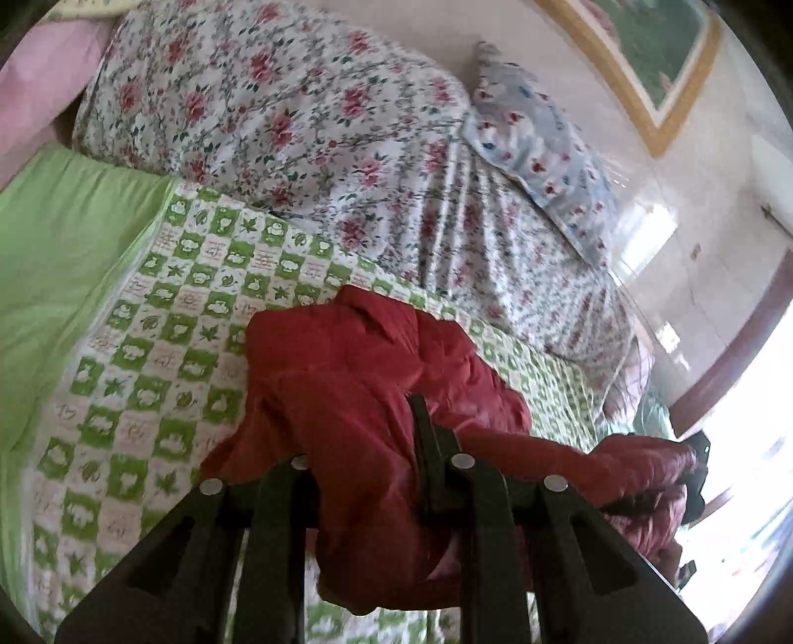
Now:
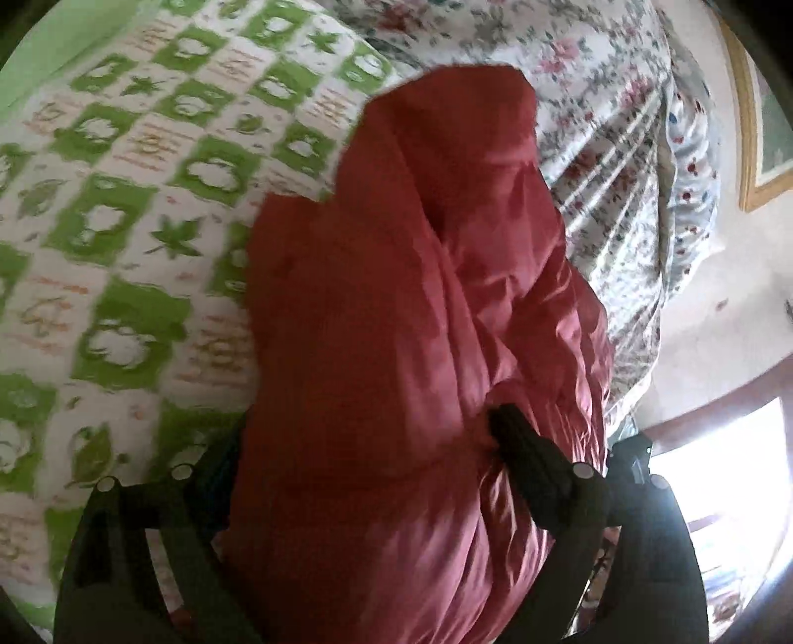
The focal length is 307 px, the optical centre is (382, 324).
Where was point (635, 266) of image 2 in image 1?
[547, 266]
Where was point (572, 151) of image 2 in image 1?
[414, 220]
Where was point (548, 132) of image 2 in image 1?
[391, 217]
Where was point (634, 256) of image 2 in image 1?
[539, 259]
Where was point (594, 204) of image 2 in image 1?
[459, 242]
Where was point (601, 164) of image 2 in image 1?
[443, 215]
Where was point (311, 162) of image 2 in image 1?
[260, 292]
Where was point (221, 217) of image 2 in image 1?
[225, 324]
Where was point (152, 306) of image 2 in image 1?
[205, 356]
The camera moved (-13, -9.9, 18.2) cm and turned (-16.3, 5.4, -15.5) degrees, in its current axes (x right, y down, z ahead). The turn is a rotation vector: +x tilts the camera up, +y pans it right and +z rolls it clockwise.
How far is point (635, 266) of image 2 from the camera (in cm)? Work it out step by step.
Same point in image 1: (547, 266)
Lens distortion: too large to triangulate
Depth by eye ≈ 45.3 cm
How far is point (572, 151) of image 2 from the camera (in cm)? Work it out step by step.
Same point in image 1: (414, 220)
Lens distortion: too large to triangulate
Depth by eye ≈ 24.4 cm
